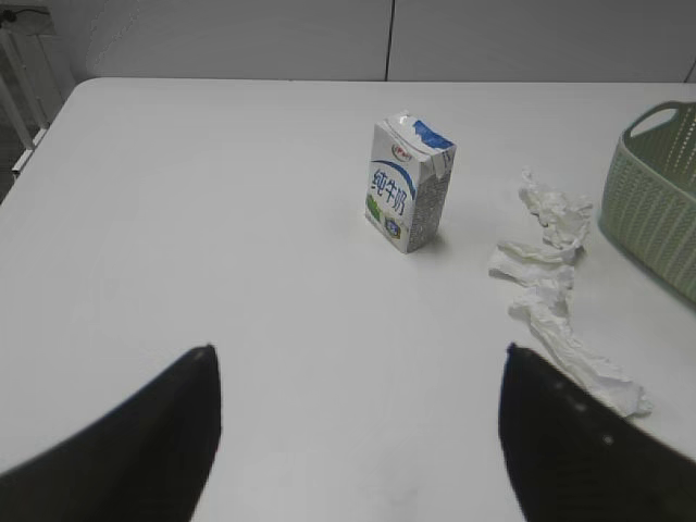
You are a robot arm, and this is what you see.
lateral correction for the basket at pixel [648, 201]: 9.5 inches to the right.
the basket at pixel [648, 201] along-axis offset from the fingertips: 12.8 inches.
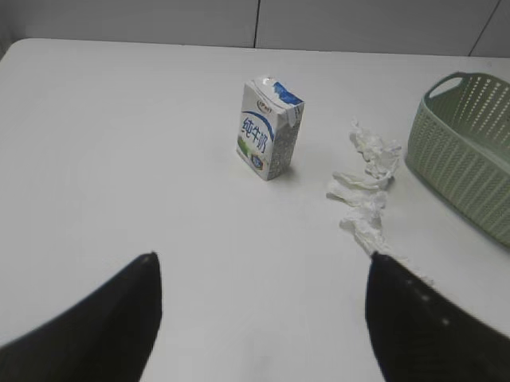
lateral correction for the basket at pixel [459, 138]: 8.4 inches to the right.
the basket at pixel [459, 138] along-axis offset from the fingertips: 12.2 inches.
